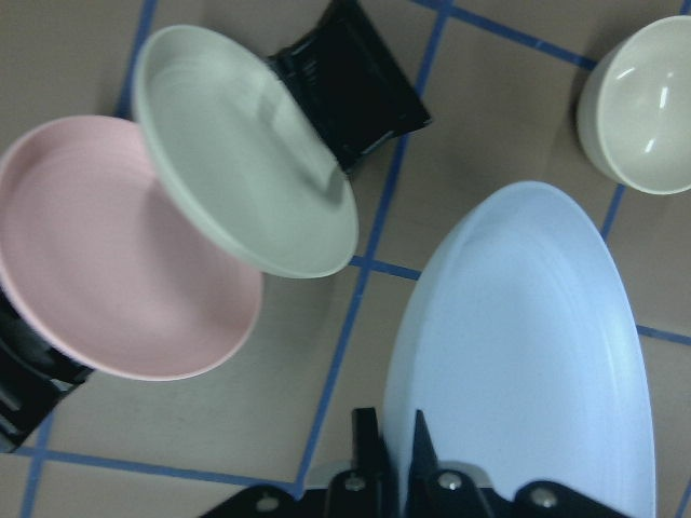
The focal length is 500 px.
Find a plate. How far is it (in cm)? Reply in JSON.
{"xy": [243, 162], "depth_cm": 36.7}
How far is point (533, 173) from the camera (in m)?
0.496
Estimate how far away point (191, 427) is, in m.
0.475
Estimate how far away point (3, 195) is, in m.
0.291
